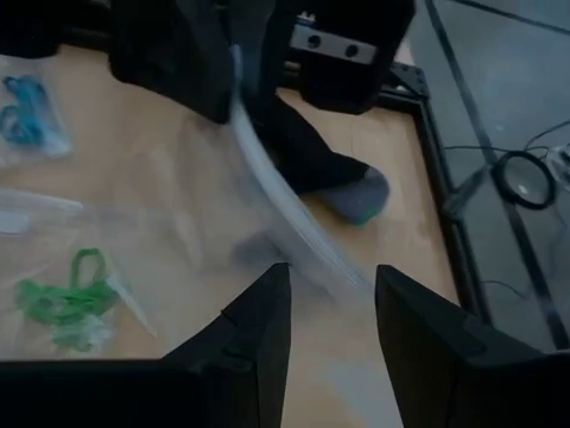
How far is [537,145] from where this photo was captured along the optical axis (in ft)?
5.847

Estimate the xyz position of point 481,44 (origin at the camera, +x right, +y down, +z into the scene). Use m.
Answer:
(1.115, -0.960, 2.155)

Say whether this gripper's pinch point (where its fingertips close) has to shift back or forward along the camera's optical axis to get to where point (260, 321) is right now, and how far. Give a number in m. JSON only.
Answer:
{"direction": "back", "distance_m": 0.038}

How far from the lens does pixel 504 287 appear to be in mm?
1341

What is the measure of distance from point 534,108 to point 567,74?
1.840 ft

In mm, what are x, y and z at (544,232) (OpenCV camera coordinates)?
(1049, 74, 1528)

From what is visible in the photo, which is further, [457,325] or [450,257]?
[450,257]

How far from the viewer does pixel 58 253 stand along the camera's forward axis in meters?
0.315

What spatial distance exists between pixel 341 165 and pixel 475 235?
1.226 metres

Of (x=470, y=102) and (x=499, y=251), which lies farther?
(x=470, y=102)

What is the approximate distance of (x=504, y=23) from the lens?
2370mm

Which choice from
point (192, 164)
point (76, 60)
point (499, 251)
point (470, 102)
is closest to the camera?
point (192, 164)

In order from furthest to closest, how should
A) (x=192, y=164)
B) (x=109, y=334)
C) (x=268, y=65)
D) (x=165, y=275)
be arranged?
(x=192, y=164) → (x=165, y=275) → (x=109, y=334) → (x=268, y=65)

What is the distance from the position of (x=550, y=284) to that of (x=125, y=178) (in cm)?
156.4

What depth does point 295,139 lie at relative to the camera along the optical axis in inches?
15.92

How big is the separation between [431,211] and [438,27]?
2083mm

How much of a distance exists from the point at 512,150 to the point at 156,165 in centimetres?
179.2

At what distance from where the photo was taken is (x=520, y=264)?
55.51 inches

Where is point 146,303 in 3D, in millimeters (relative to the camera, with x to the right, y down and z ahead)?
(-111, 72, 311)

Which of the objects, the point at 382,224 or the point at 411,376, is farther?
the point at 382,224

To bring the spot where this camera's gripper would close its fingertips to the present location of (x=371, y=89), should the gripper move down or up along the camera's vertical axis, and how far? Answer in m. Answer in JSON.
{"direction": "up", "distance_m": 0.082}

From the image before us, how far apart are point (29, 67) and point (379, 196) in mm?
383

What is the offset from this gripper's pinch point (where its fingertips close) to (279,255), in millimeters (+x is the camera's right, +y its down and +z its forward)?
(-18, 19, 247)

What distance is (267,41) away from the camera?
0.423 ft

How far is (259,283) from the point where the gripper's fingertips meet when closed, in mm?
26

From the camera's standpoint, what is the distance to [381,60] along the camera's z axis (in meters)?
0.187

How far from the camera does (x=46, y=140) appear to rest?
35.9cm
